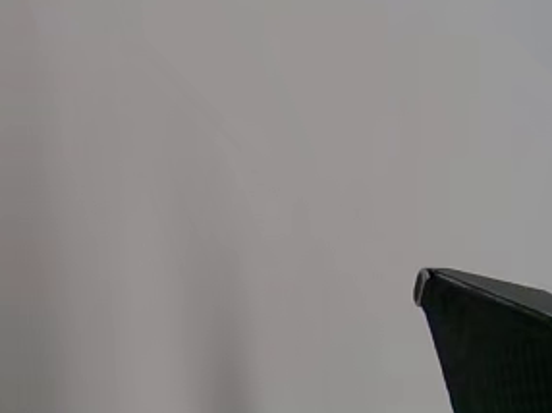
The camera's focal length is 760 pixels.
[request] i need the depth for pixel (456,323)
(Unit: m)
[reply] That's 0.099 m.
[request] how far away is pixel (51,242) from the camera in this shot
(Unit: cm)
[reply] Looks like 18.7 cm.
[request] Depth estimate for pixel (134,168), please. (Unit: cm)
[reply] The depth is 20.7 cm.
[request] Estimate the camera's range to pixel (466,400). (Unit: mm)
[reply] Its depth is about 96 mm.
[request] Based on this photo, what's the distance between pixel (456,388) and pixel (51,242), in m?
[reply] Around 0.119 m.
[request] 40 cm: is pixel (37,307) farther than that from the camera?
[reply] Nope.
